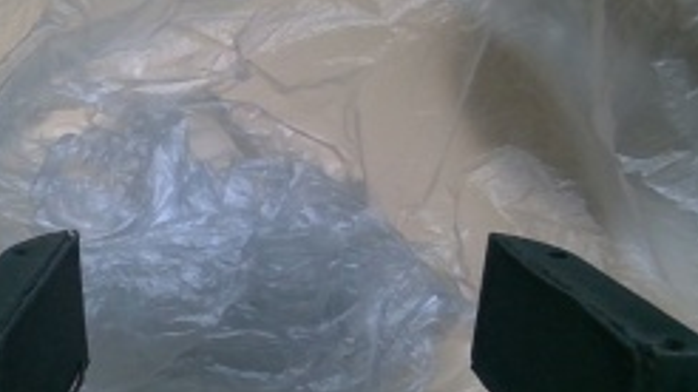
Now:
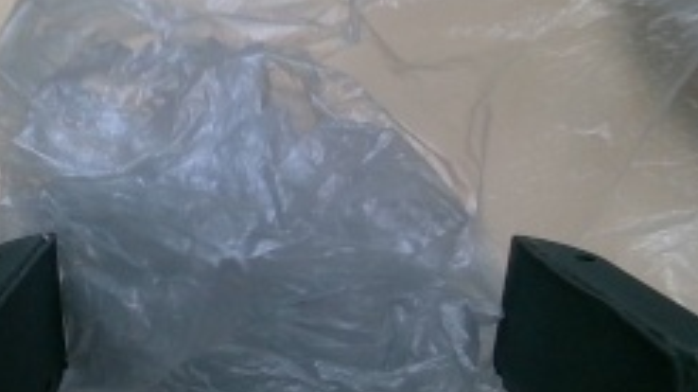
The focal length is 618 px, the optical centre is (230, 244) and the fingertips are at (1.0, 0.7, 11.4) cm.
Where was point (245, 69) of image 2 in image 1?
[177, 138]
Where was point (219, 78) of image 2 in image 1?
[165, 151]
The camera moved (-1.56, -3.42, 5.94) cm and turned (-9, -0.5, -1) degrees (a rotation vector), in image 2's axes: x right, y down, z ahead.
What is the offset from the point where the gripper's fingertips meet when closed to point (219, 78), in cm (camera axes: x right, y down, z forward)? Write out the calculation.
In image 1: (165, 151)
Lens distortion: small
With the camera's turn undone = (165, 151) rotated by (9, 0.5, 1) degrees = (171, 47)
Disparity in x = 171 - 219 = -48 px
Pixels from centre = 171 - 230 = -59 px
Depth = (focal length * move right - pixels from centre * move ahead) / disparity = (618 * (-1.56) - (-59) * 5.94) / (-48) = (-964.08 - (-350.46)) / (-48) = -613.62 / (-48) = 12.8 cm
Right of the camera = (x - centre x) * depth / focal length = (219 - 230) * 12.8 / 618 = -0.2 cm
Down from the camera = (y - centre y) * depth / focal length = (78 - 244) * 12.8 / 618 = -3.4 cm
From the fingertips = (right, down, depth) - fingertips = (-0.2, -3.4, 12.8) - (1.0, 0.7, 11.4) = (-1.2, -4.1, 1.4) cm
Between the fingers? no
